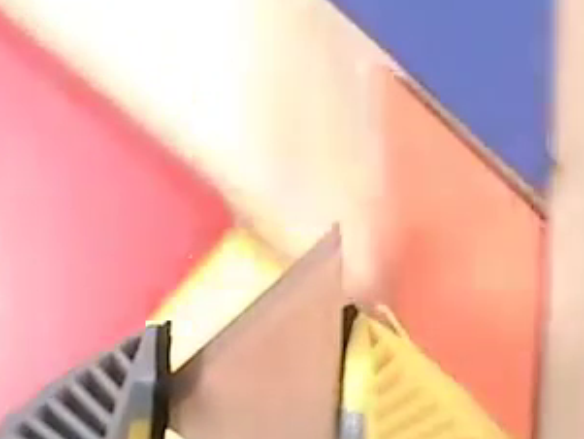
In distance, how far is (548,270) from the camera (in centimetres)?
15.2

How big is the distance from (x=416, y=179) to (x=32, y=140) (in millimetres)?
62

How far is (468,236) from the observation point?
0.489 feet

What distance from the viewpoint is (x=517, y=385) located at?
15.8cm

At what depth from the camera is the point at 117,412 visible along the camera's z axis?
105 mm

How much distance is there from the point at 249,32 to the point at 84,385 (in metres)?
0.059

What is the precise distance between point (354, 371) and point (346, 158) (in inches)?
1.61

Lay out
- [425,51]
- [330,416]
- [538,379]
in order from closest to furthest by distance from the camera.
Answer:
[330,416] → [425,51] → [538,379]

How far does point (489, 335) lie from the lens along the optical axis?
0.155 metres

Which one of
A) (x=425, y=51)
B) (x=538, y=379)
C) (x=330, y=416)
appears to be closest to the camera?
(x=330, y=416)

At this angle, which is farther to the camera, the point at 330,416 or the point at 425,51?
the point at 425,51

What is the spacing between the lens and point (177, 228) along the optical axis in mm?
141

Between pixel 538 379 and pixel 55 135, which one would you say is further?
pixel 538 379

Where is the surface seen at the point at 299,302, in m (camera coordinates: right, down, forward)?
(0.001, 0.010, 0.111)

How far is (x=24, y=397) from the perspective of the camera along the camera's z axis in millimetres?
150

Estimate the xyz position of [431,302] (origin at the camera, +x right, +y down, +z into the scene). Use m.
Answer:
(0.024, 0.014, 0.152)

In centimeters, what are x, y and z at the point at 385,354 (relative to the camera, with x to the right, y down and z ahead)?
(1.2, 1.8, 11.6)

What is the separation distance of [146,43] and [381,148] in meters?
0.041

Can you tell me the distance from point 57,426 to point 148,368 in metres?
0.015

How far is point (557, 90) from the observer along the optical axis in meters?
0.140

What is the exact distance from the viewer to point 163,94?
0.136 m
